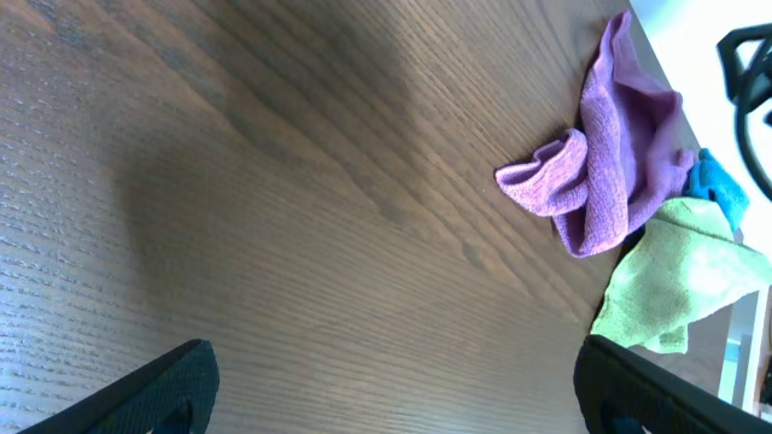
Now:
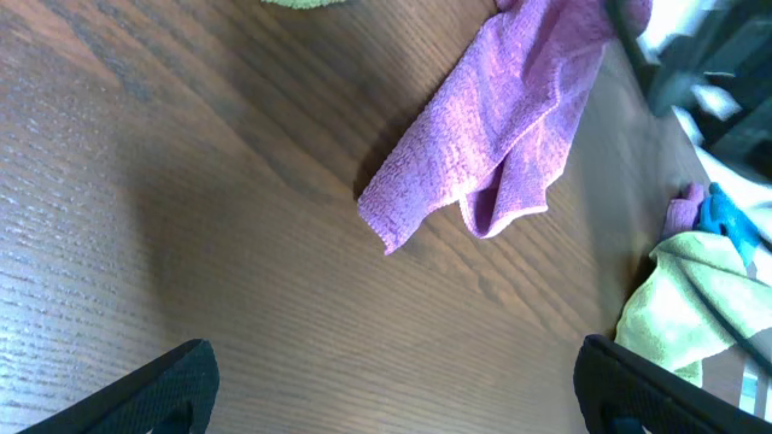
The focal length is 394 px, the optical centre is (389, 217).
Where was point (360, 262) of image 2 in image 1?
[335, 228]
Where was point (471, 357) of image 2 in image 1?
[455, 325]
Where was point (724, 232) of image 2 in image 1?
[712, 197]
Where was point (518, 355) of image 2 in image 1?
[504, 322]
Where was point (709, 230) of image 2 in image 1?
[698, 196]
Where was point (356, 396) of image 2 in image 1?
[335, 366]
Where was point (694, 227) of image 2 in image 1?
[683, 193]
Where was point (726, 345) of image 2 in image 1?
[712, 309]
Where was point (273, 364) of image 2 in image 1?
[244, 335]
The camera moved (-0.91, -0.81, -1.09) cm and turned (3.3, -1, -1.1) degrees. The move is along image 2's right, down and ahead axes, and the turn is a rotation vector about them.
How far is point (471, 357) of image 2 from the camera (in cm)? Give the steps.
Same point in image 1: (455, 325)
Lens distortion: small
With the camera's turn undone = (455, 325) rotated by (-3.3, 1, 1.1) degrees = (461, 352)
Parallax in x = 461 - 471 = -10 px
Pixels from centre = 461 - 389 = 72 px
Depth = (focal length × move right - pixels from centre × move ahead) / parallax = (394 × (-0.91) - 72 × (-1.09)) / (-10) = (-358.54 - (-78.48)) / (-10) = -280.06 / (-10) = 28.0 cm
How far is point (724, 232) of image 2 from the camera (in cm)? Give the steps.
Same point in image 1: (712, 197)
Lens distortion: small
With the camera's turn undone = (712, 197) rotated by (-3.3, 1, 1.1) degrees = (724, 226)
Parallax in y = 226 - 232 = -6 px, too small to triangulate
Depth ≈ 48.5 cm
